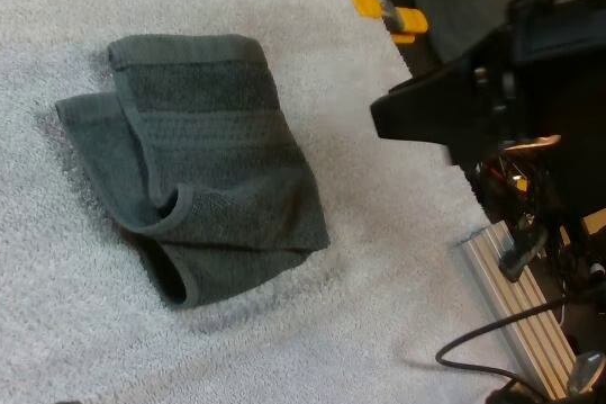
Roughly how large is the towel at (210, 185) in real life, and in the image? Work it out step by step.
Actual size ≈ 17.7 cm
Opposite edges: (137, 36), (259, 284)
Apparent size = √((259 - 137)² + (284 - 36)²) = 276 px
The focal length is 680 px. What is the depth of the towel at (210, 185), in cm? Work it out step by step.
Depth = focal length · actual size / apparent size = 680 · 17.7 / 276 = 43.6 cm
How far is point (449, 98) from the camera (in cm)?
33.6
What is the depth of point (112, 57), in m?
0.428
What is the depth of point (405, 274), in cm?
56.1
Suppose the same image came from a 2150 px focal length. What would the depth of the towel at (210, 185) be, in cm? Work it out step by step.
Depth = focal length · actual size / apparent size = 2150 · 17.7 / 276 = 137.9 cm
